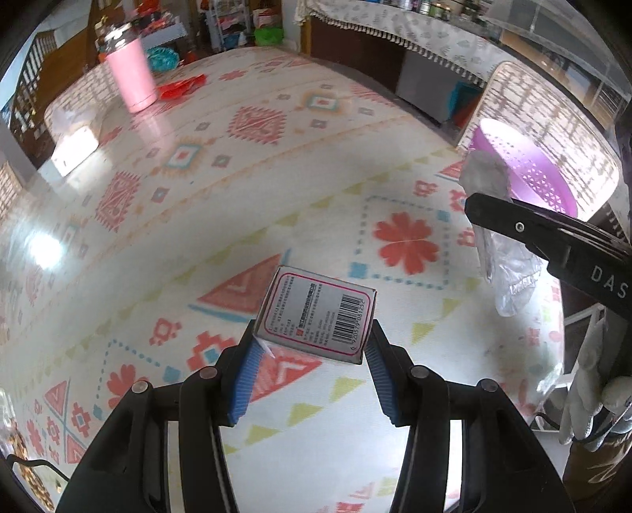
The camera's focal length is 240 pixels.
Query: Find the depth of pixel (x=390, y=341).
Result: About 14.7 centimetres
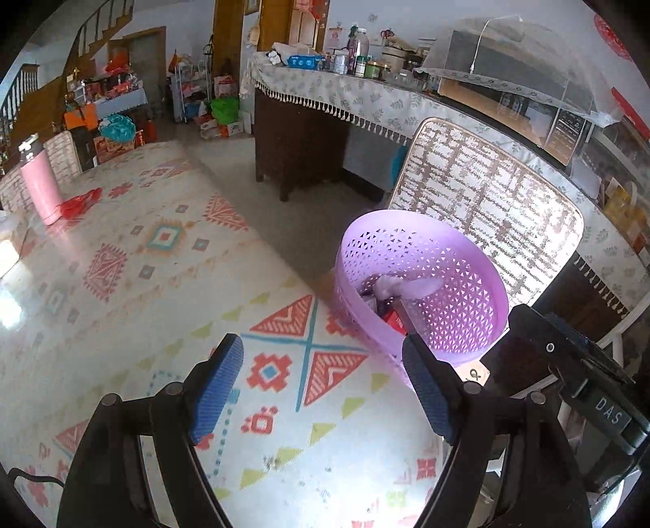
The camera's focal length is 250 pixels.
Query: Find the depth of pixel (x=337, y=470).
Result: About 13.4 centimetres
